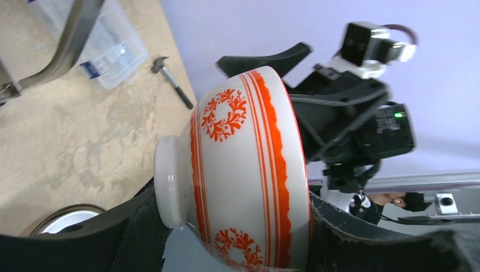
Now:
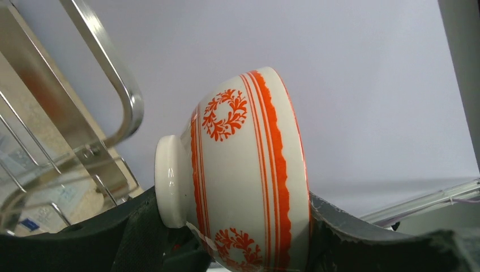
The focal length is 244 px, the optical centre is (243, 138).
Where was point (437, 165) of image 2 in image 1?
out of view
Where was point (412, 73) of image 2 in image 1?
out of view
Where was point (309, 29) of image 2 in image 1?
out of view
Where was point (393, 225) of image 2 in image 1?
[455, 191]
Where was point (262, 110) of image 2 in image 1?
moved
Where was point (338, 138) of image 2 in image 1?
[430, 79]
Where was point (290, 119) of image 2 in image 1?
moved
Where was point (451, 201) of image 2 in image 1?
out of view
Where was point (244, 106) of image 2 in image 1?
moved
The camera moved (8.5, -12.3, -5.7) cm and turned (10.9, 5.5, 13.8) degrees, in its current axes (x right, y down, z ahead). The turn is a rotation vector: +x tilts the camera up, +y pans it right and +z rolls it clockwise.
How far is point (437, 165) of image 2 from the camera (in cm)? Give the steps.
Match in image 1: out of view, so can't triangulate
Depth ≈ 70.7 cm
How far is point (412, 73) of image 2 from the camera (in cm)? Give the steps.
Match in image 1: out of view, so can't triangulate
Depth ≈ 63.4 cm
